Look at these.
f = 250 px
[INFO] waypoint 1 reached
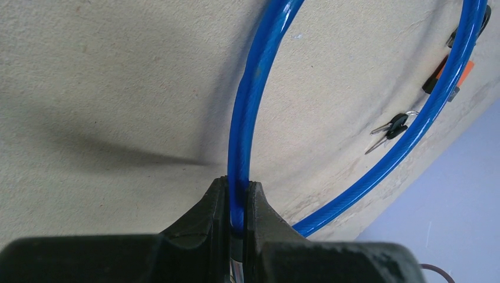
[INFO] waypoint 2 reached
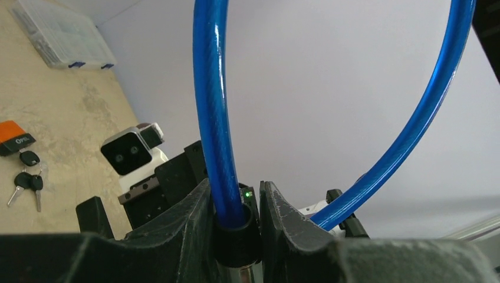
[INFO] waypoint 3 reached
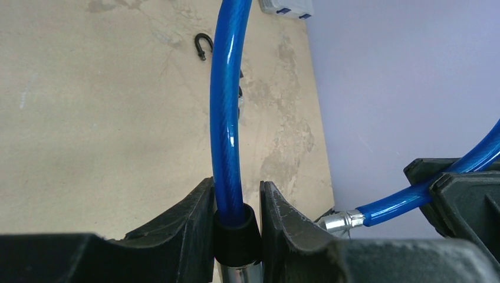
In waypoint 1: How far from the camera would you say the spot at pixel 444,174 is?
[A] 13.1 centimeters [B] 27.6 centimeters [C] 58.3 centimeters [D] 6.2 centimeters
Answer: C
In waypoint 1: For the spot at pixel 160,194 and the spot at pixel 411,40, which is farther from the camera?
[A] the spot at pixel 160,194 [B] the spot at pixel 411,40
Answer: B
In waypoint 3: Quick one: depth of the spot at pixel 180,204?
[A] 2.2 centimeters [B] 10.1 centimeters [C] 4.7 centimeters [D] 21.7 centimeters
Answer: B
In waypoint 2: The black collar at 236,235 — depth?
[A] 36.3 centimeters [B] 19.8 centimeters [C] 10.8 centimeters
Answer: C
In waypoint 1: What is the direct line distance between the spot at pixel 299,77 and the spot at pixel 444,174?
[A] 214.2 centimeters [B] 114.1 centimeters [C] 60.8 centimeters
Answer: C
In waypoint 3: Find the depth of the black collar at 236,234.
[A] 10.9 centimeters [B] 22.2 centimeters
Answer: A
